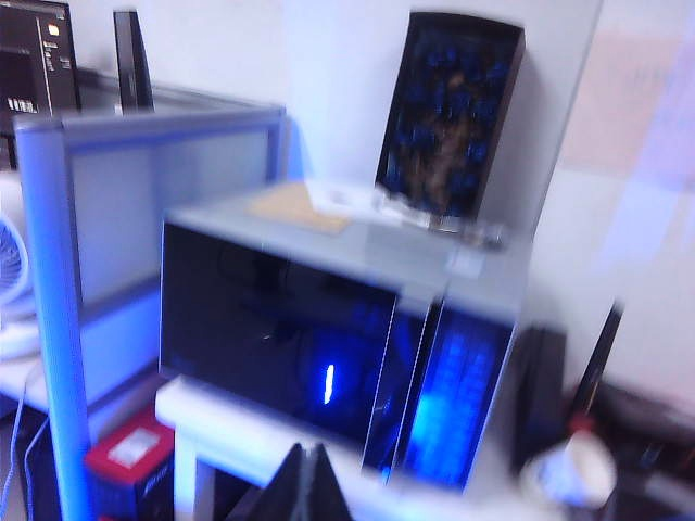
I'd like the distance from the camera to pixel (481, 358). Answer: 52.9 cm.
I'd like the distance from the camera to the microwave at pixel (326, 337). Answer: 60.4 cm.
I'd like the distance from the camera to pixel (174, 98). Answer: 124.4 cm.
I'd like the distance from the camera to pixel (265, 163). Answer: 114.0 cm.
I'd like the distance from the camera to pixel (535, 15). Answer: 94.2 cm.
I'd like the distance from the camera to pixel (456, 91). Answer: 96.5 cm.
